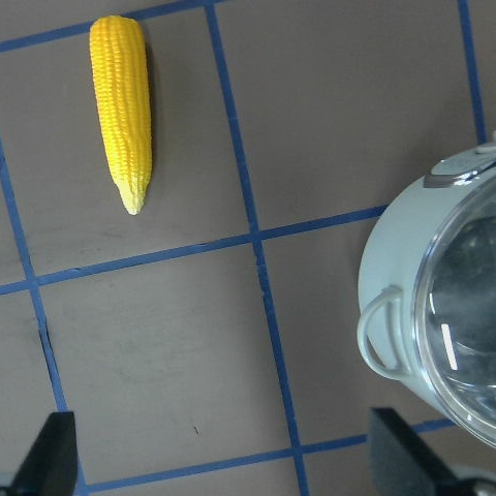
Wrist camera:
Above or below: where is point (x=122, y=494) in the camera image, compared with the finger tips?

In the camera image, point (x=122, y=494) is below the finger tips.

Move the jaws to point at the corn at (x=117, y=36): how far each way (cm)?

Just 7.0 cm to the left and 22.0 cm up.

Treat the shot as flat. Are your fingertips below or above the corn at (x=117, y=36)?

In the shot, the fingertips are below the corn at (x=117, y=36).

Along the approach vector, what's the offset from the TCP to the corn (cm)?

I'd say 29.5 cm.

